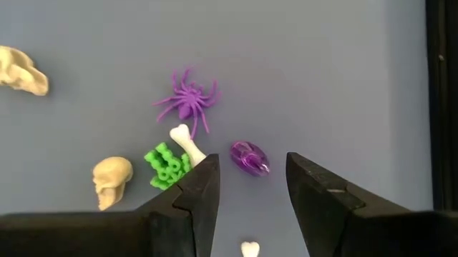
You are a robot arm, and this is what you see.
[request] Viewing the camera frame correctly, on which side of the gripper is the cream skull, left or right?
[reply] left
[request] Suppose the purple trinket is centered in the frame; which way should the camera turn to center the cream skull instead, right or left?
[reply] left
